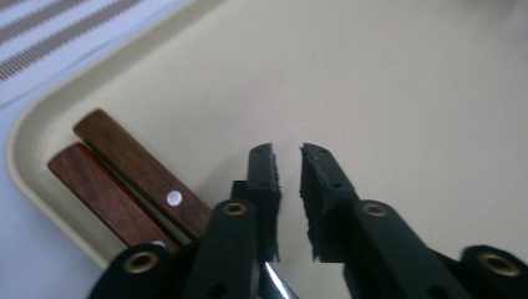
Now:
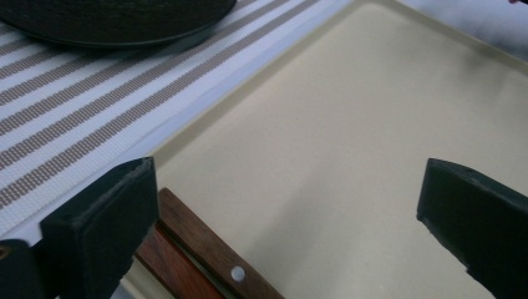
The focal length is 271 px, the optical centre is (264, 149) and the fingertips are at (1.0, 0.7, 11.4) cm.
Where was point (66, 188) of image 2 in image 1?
out of view
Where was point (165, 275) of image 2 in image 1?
[91, 200]
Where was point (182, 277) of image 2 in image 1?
[112, 202]
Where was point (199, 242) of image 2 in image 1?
[133, 165]
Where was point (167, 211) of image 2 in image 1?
[99, 132]
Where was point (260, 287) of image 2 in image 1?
[199, 212]
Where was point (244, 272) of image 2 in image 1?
[182, 196]
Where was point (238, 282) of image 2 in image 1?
[173, 206]
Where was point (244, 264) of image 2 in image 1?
[183, 189]
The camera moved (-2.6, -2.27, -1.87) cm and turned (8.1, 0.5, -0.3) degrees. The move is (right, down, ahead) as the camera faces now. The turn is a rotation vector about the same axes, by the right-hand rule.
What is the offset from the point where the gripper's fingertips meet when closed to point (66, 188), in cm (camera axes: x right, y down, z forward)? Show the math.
Match in image 1: out of view, so can't triangulate
Estimated depth ≈ 15.0 cm
Right of the camera = (x − centre x) × depth / focal length = (66 − 264) × 15.0 / 271 = -11.0 cm
Down from the camera = (y − centre y) × depth / focal length = (188 − 149) × 15.0 / 271 = 2.2 cm
From the fingertips = (right, down, depth) − fingertips = (-11.0, 2.2, 15.0) − (1.0, 0.7, 11.4) = (-12.0, 1.5, 3.6) cm
Between the fingers? no
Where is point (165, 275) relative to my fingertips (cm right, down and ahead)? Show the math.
Match in image 1: (91, 200)
Lens distortion: small
Corrected for the turn = (91, 200) rotated by (-8.1, -0.5, 0.3) degrees = (81, 240)
Parallax in x = 81 − 165 = -84 px
Pixels from centre = 81 − 264 = -183 px
Depth = (focal length × move right − pixels from centre × move ahead) / parallax = (271 × (-2.6) − (-183) × (-1.87)) / (-84) = (-704.6 − 342.21) / (-84) = -1046.81 / (-84) = 12.5 cm
Right of the camera = (x − centre x) × depth / focal length = (165 − 264) × 12.5 / 271 = -4.6 cm
Down from the camera = (y − centre y) × depth / focal length = (275 − 149) × 12.5 / 271 = 5.8 cm
From the fingertips = (right, down, depth) − fingertips = (-4.6, 5.8, 12.5) − (1.0, 0.7, 11.4) = (-5.6, 5.1, 1.1) cm
Between the fingers? no
